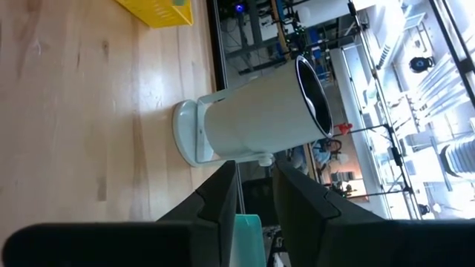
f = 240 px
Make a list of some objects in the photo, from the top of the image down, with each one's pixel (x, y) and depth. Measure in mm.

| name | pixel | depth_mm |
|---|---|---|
| white metal lamp | [287, 107] | 268 |
| teal plastic bin | [247, 250] | 370 |

